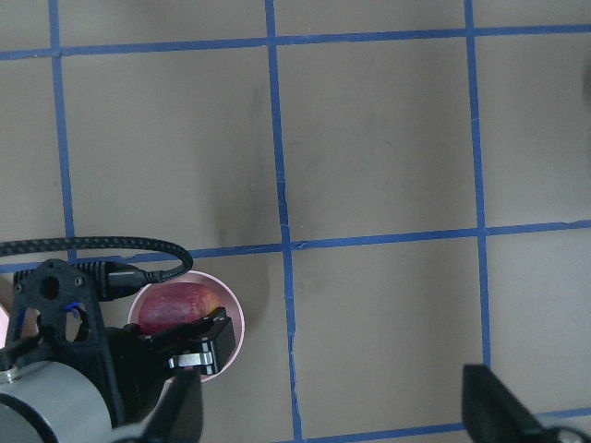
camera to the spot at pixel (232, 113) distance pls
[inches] 19.2 in
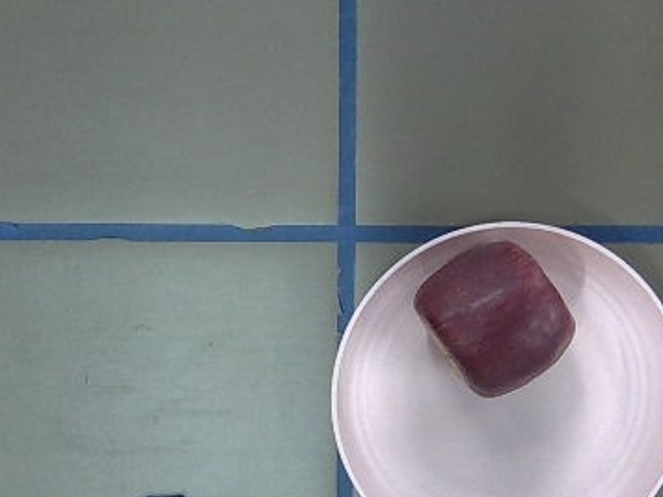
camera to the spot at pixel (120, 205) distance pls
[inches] 19.8 in
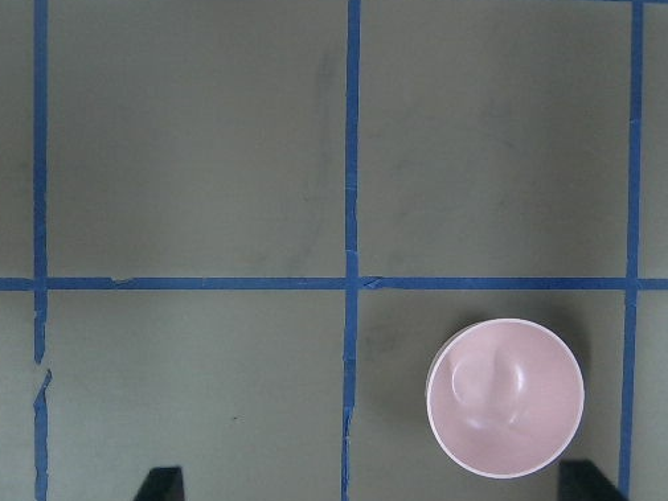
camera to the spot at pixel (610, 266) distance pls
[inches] 20.2 in
